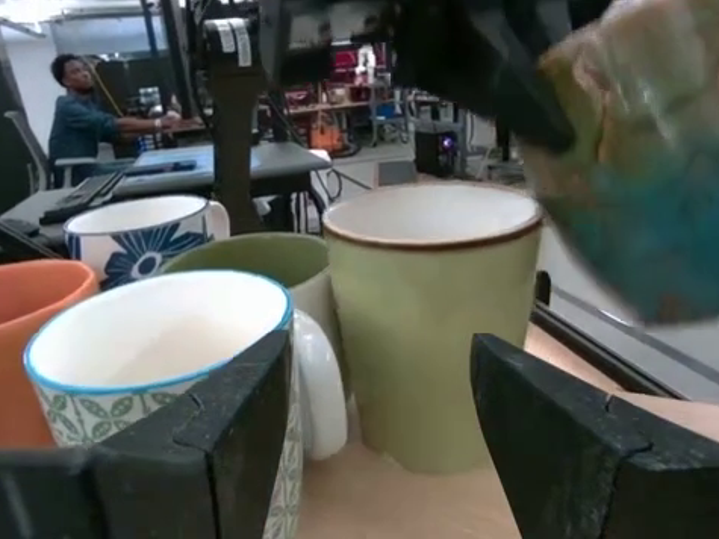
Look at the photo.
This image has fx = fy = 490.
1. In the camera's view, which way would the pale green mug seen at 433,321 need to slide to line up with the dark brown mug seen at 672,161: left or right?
Right.
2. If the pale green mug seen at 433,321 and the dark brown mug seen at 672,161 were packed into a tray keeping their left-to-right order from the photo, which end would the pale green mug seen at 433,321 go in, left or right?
Left.
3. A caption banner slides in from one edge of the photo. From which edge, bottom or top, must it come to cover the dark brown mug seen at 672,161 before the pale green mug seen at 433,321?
Top.
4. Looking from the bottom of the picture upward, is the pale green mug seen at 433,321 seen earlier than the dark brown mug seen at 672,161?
Yes.
